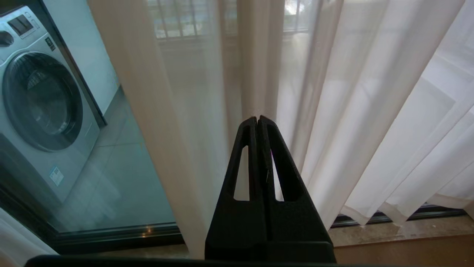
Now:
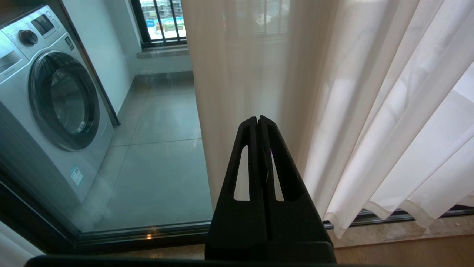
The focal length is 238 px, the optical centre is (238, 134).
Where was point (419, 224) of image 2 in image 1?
[396, 225]
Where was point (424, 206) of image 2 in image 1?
[399, 207]
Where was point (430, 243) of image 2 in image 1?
[405, 244]
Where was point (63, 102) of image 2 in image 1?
[46, 104]
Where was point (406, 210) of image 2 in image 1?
[384, 211]
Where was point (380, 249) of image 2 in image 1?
[357, 251]
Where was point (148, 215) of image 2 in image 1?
[129, 216]
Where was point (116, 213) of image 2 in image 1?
[97, 213]
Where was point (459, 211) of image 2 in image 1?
[437, 213]
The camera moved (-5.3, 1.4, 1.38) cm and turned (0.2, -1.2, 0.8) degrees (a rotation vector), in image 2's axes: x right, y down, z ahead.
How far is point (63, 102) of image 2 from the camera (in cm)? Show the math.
Same point in image 1: (46, 104)
Lens distortion: small
Without the rotation = (46, 104) rotated by (-0.2, 1.2, -0.8) degrees = (54, 108)
Disparity in x = 54 − 63 = -9 px, too small to triangulate
Depth by eye ≈ 79.6 cm
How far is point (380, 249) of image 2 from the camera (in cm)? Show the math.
Same point in image 1: (357, 251)
Lens distortion: small
Without the rotation = (357, 251) rotated by (-0.2, 1.2, -0.8) degrees = (365, 252)
Disparity in x = 365 − 380 = -15 px
Pixels from centre = 365 − 238 = 127 px
Depth = (focal length × move right − pixels from centre × move ahead) / disparity = (238 × (-5.3) − 127 × 1.38) / (-15) = (-1261.4 − 175.26) / (-15) = -1436.66 / (-15) = 95.8 cm
